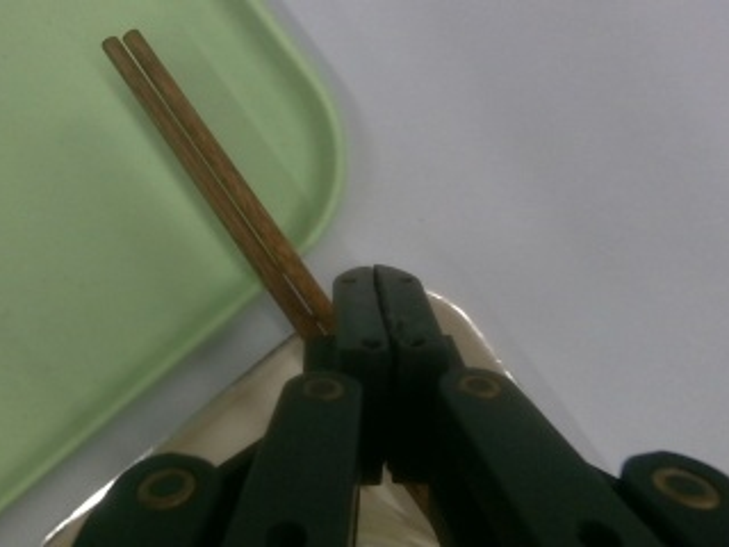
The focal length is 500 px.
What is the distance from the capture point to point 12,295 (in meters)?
0.136

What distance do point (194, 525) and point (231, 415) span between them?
10.1 cm

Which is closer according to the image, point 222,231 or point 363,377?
point 363,377

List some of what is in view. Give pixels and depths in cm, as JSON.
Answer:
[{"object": "chopsticks", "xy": [213, 172], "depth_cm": 14.3}]

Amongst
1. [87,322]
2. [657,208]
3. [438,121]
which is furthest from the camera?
[657,208]

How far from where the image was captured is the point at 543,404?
18.3 cm

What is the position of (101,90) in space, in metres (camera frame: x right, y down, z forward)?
(-0.076, -0.053, 0.137)

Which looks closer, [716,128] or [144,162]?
[144,162]

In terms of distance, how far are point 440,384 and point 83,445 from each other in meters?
0.121

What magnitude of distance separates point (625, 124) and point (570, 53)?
0.032 m

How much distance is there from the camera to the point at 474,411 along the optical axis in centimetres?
6.6

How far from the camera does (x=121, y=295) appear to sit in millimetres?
144

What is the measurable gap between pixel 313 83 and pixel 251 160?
29 millimetres

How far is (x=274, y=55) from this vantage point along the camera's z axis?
0.473ft

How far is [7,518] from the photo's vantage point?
13.7 centimetres

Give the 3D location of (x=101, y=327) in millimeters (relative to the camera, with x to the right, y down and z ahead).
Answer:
(-79, 16, 143)

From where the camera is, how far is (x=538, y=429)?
0.063m

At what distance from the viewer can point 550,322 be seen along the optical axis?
18.1 centimetres
